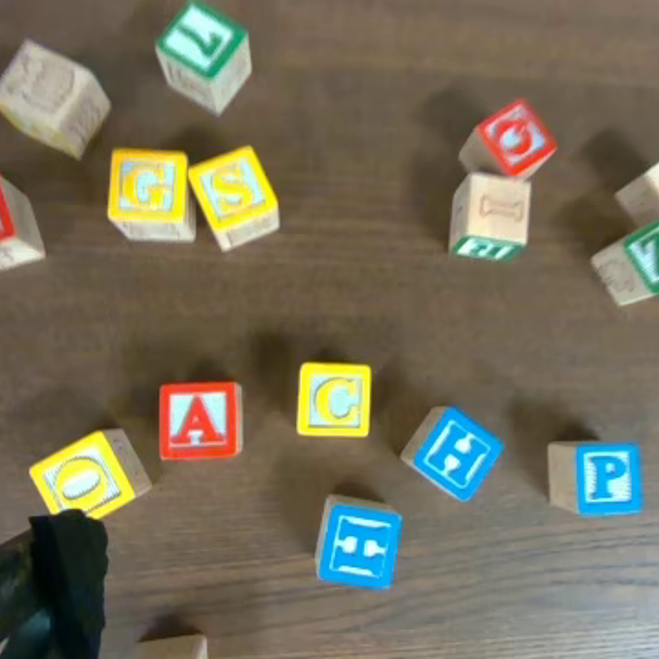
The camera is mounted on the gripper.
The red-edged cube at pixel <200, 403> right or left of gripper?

Left

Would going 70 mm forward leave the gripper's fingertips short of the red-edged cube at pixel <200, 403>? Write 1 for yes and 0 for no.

1

